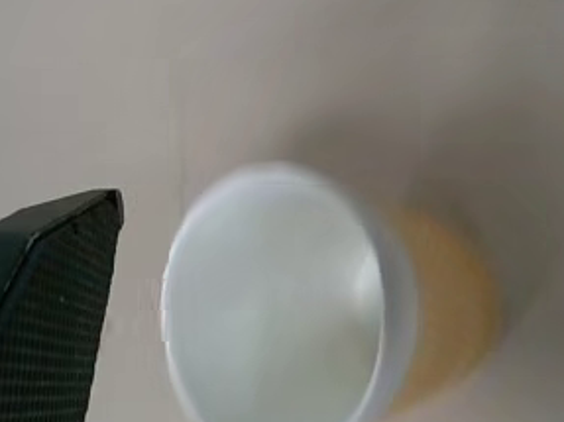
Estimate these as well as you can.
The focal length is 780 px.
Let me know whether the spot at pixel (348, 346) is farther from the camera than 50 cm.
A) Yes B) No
B
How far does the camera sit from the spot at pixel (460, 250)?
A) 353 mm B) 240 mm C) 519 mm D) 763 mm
B
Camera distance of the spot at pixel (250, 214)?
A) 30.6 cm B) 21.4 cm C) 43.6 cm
B
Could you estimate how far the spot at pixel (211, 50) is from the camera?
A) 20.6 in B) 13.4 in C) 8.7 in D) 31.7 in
B
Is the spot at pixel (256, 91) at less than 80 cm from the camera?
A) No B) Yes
B
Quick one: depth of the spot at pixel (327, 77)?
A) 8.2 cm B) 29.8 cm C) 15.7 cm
B
